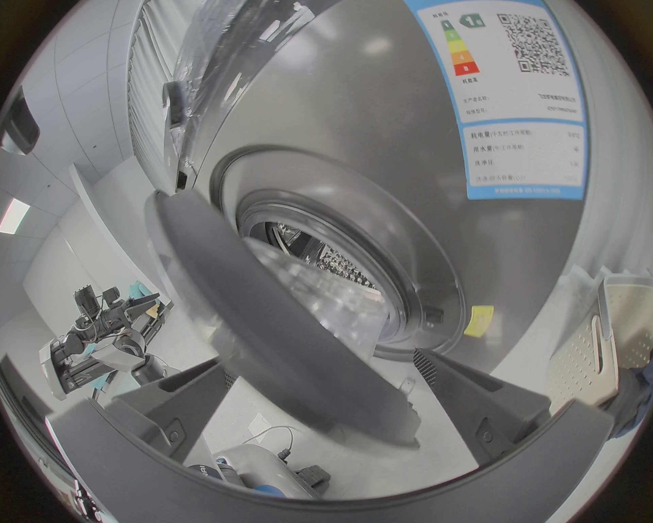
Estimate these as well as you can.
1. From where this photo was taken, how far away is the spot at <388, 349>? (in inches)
around 11.9 inches
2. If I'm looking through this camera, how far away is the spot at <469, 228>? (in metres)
around 0.084 metres
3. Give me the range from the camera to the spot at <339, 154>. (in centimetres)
around 9.7 centimetres
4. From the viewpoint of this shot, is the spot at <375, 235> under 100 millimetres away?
no
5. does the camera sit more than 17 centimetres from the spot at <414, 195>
no
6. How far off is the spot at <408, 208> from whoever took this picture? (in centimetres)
around 10.0 centimetres
